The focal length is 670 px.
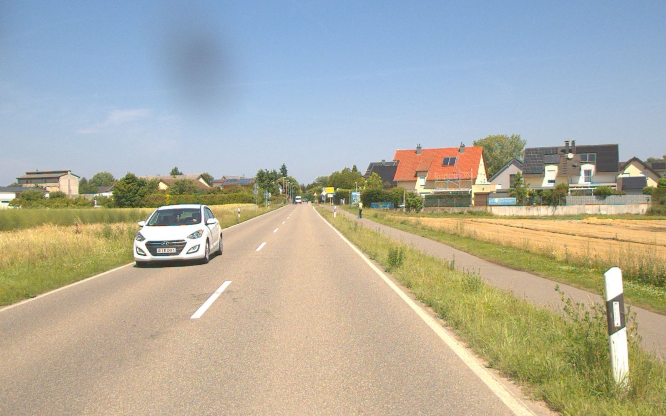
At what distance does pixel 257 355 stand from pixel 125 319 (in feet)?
9.40

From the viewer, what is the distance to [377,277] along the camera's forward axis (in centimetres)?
1341

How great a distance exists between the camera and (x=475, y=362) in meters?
6.48

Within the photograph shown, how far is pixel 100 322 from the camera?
8.63m

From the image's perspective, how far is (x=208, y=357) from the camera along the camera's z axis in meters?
6.55

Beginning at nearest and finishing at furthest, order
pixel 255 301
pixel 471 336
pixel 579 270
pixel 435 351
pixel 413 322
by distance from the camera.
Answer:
pixel 435 351 < pixel 471 336 < pixel 413 322 < pixel 255 301 < pixel 579 270

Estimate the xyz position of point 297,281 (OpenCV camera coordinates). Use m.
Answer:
(-0.67, 1.33, 12.75)

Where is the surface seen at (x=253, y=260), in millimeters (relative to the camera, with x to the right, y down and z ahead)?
(-2033, 1279, 17260)

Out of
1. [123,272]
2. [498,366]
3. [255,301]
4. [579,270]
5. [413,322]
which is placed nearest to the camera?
[498,366]

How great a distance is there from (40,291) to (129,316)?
3608 mm

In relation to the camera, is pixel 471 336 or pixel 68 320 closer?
pixel 471 336

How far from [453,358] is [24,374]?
157 inches

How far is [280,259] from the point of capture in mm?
17466

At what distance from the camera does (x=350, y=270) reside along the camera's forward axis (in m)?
14.9

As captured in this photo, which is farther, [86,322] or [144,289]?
[144,289]

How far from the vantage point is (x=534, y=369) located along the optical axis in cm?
578

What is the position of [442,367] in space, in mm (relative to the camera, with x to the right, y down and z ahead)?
(1023, 1413, 6308)

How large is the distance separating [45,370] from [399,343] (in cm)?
356

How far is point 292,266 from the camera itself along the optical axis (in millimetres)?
15622

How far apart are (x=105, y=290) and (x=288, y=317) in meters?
4.86

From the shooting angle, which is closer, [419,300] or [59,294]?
[419,300]

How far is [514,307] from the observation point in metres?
9.58

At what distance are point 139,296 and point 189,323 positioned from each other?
112 inches
